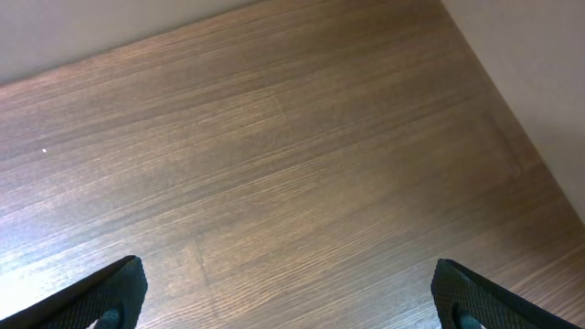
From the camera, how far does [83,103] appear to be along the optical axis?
1.266 feet

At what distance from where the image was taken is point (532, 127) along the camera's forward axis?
42.0cm

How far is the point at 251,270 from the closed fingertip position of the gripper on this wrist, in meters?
0.281

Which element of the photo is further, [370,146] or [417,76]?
[417,76]

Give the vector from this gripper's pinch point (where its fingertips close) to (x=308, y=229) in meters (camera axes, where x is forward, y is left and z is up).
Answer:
(0.278, -0.024, -0.049)

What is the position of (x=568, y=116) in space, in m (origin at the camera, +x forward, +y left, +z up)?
(0.373, -0.353, 0.060)

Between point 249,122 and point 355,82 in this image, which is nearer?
point 249,122

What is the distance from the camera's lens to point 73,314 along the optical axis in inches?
2.54

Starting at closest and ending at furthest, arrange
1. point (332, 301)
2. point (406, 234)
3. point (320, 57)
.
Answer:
point (332, 301)
point (406, 234)
point (320, 57)

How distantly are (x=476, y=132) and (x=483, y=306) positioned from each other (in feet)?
1.401

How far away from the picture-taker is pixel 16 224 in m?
0.345

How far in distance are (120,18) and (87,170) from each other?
0.197 m

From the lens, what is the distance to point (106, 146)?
0.376 metres

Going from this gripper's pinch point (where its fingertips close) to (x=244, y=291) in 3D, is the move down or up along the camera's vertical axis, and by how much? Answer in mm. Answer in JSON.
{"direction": "down", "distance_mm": 117}

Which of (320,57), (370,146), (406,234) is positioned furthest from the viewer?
(320,57)

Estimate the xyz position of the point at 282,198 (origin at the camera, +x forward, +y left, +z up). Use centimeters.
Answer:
(37.9, 0.9, -4.5)

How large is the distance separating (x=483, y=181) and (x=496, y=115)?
0.107 meters

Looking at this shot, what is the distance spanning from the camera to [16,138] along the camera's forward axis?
368mm

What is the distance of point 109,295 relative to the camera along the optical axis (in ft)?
0.250

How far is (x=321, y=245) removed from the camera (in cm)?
36.9

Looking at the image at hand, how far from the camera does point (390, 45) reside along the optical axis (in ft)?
1.478

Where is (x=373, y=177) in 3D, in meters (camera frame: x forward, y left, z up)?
(0.396, -0.112, -0.019)

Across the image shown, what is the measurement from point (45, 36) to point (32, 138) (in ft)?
0.415

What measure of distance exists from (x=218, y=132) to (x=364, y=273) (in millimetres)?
259

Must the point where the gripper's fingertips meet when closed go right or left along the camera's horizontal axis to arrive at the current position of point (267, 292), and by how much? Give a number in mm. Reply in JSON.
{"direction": "left", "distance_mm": 26}

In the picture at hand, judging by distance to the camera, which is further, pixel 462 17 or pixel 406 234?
pixel 462 17

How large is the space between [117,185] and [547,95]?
56.5 cm
